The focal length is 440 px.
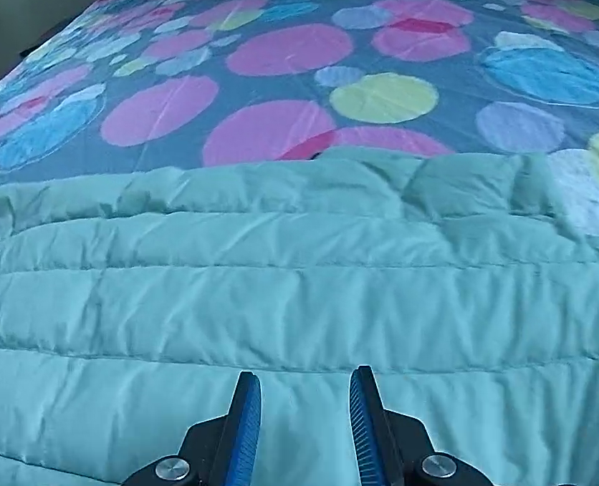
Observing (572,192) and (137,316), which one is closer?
(137,316)

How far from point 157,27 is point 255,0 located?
18.9 centimetres

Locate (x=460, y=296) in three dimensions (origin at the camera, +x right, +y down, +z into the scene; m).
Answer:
(0.066, 0.021, 0.172)

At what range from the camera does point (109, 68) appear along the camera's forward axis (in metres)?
0.612

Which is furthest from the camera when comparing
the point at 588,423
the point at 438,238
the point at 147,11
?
the point at 147,11

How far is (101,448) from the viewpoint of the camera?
136 millimetres

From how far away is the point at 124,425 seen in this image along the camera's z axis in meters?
0.142

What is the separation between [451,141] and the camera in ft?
1.063

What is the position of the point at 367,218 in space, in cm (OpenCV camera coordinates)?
(3.5, -1.3, 22.5)

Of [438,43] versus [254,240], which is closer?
[254,240]

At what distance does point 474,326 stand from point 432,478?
10.3 centimetres

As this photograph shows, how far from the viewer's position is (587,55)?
0.410m

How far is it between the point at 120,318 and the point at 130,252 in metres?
0.042

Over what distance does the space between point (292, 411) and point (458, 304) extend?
7.8 centimetres

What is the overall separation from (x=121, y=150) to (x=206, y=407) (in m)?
0.323

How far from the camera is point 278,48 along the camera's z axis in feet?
1.672

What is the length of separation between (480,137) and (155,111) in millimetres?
324

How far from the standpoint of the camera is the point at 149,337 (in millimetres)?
170

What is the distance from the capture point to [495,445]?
5.08 inches

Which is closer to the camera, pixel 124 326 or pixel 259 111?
pixel 124 326

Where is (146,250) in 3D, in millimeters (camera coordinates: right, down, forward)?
(-75, 3, 206)

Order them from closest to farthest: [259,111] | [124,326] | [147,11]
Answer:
[124,326] < [259,111] < [147,11]

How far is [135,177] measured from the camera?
264 millimetres
